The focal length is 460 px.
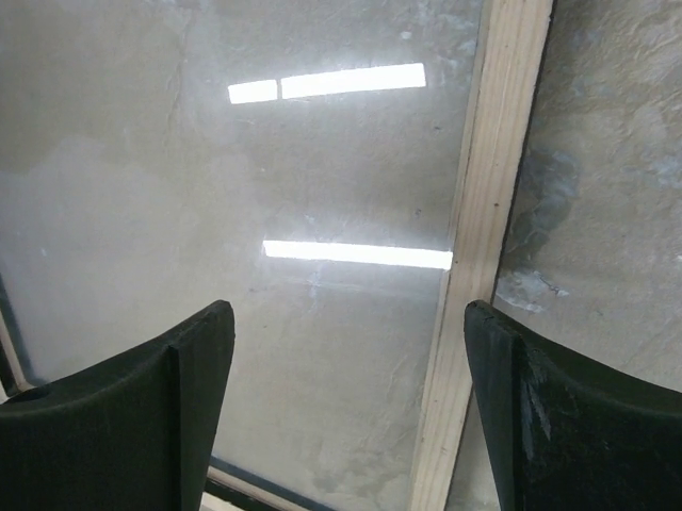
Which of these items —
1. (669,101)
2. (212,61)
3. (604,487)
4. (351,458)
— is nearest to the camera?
(604,487)

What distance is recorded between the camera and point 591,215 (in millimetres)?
145

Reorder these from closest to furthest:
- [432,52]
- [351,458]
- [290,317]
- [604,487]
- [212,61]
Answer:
[604,487] < [432,52] < [212,61] < [290,317] < [351,458]

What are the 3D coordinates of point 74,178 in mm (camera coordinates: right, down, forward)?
(-140, -40, 246)

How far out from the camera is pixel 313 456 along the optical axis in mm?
252

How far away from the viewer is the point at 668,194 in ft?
0.439

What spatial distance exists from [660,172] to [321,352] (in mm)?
152

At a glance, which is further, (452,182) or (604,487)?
(452,182)

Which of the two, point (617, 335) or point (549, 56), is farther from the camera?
point (617, 335)

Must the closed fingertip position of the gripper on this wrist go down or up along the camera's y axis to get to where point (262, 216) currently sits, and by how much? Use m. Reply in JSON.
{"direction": "up", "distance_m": 0.035}

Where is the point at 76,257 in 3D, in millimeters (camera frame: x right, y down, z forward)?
(-154, 1, 272)

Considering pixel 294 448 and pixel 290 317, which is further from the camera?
pixel 294 448

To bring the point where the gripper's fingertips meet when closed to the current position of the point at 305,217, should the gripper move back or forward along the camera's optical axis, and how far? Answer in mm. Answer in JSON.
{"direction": "forward", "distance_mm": 44}

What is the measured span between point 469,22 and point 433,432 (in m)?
0.157

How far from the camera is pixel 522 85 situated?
0.130 metres

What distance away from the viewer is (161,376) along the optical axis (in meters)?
0.093

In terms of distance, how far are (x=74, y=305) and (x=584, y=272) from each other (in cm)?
28.8

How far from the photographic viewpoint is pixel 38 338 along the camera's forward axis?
32.9 centimetres

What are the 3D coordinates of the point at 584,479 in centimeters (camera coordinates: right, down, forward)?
(3.9, 3.6, 7.1)

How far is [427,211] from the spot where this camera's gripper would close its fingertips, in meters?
0.049

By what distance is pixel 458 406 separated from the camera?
18.3 centimetres

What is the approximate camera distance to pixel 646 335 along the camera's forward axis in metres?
0.152

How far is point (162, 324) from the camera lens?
0.860ft

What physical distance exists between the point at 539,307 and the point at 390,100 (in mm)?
90

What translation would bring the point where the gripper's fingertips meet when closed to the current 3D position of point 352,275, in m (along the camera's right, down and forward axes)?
(0.002, -0.009, 0.045)

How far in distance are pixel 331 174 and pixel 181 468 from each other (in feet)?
0.377
